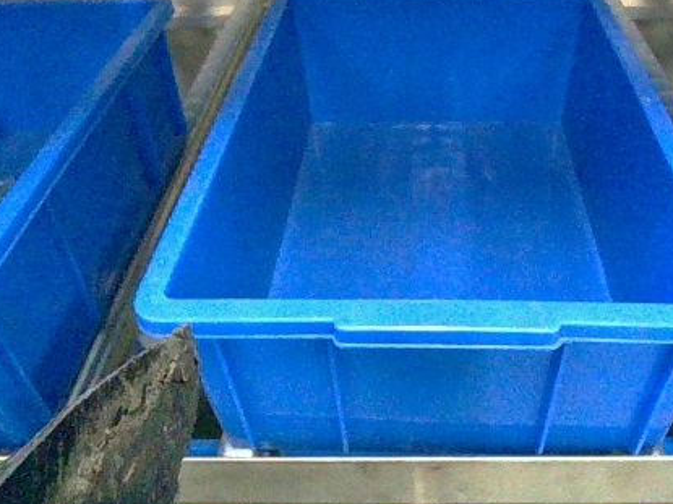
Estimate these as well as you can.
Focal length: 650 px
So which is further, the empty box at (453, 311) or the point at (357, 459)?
the point at (357, 459)
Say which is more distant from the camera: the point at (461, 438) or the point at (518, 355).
the point at (461, 438)
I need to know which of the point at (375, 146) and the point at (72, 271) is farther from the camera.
the point at (375, 146)
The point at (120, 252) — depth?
24.8 inches
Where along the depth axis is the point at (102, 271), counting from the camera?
23.3 inches
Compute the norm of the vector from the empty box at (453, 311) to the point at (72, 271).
13.0 inches
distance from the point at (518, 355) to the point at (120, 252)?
16.0 inches
